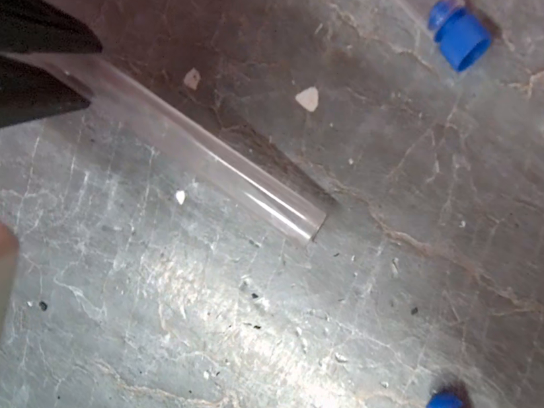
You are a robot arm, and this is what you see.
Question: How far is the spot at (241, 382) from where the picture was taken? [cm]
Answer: 18.1 cm

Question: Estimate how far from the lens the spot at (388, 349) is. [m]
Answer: 0.159 m

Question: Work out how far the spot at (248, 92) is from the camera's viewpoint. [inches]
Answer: 7.3 in

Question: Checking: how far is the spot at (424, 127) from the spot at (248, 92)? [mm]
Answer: 70 mm

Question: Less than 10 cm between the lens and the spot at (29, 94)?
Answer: no

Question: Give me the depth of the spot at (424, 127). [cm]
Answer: 15.8 cm

